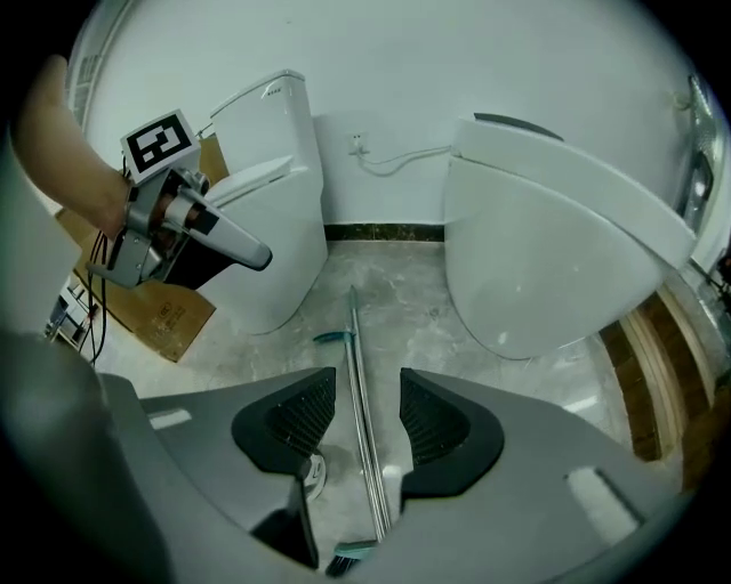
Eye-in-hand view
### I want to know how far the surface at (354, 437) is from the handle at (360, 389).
About 0.103 metres apart.

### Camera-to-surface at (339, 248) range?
0.817 metres.

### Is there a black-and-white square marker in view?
Yes, at the upper left.

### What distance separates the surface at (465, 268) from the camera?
It's roughly 0.396 metres from the lens.

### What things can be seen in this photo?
A toilet, another white rounded fixture, long thin poles on the floor, brown cardboard, a wall outlet with a cord, and two grippers.

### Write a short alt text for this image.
Fisheye view from a gripper looking at white bathroom fixtures, with a second gripper held up on the left.

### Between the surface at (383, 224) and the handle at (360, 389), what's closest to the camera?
The handle at (360, 389), I think.

